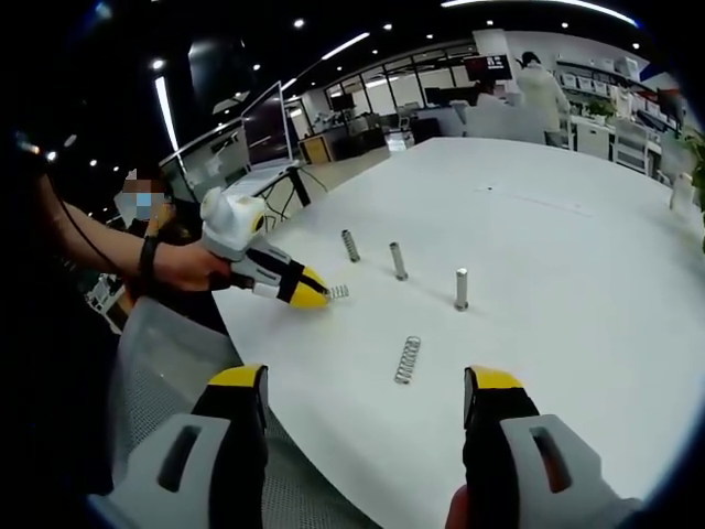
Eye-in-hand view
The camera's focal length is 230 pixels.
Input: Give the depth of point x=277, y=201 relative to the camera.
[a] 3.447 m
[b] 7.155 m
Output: a
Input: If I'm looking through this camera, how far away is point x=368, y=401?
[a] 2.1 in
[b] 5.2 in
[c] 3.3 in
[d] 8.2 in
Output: d
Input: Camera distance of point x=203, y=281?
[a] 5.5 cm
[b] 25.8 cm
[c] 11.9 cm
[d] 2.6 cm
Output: b
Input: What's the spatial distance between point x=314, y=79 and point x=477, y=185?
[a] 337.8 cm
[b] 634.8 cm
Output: b
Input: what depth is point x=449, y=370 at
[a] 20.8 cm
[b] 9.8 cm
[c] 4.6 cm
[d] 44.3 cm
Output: a
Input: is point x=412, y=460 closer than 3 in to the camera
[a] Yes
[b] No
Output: b
